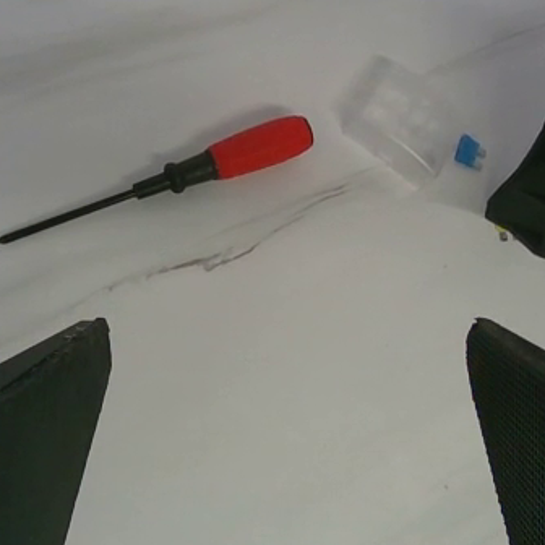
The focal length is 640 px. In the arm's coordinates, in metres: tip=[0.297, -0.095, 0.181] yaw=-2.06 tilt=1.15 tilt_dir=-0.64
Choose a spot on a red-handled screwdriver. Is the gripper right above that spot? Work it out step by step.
Red-handled screwdriver: pixel (263, 146)
Going straight down, the gripper lands at: (158, 369)
Offset right in the image: about 0.046 m
Offset up in the image: about 0.114 m
Image right, in the arm's axes = (cos(yaw), sin(yaw)) = (cos(-2.06), sin(-2.06)) = (-0.470, -0.883)
Image up, in the arm's axes = (-sin(yaw), cos(yaw)) = (0.883, -0.470)
Move = offset right * image right + offset up * image up = 0.046 * (-0.470, -0.883) + 0.114 * (0.883, -0.470) = (0.079, -0.094) m
Goal = tip + move = (0.297, -0.095) + (0.079, -0.094) = (0.376, -0.189) m
Distance to move = sqrt(0.079^2 + (-0.094)^2) = 0.123 m
Lined up (within 0.02 m)? 0.123 >= 0.02, so no
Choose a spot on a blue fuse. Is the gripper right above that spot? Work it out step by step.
Blue fuse: pixel (469, 151)
Going straight down, the gripper lands at: (158, 369)
Offset right in the image: about 0.184 m
Offset up in the image: about 0.137 m
Image right, in the arm's axes = (cos(yaw), sin(yaw)) = (cos(-2.06), sin(-2.06)) = (-0.470, -0.883)
Image up, in the arm's axes = (-sin(yaw), cos(yaw)) = (0.883, -0.470)
Move = offset right * image right + offset up * image up = 0.184 * (-0.470, -0.883) + 0.137 * (0.883, -0.470) = (0.034, -0.227) m
Goal = tip + move = (0.297, -0.095) + (0.034, -0.227) = (0.331, -0.322) m
Distance to move = sqrt(0.034^2 + (-0.227)^2) = 0.230 m
Lined up (within 0.02 m)? 0.230 >= 0.02, so no
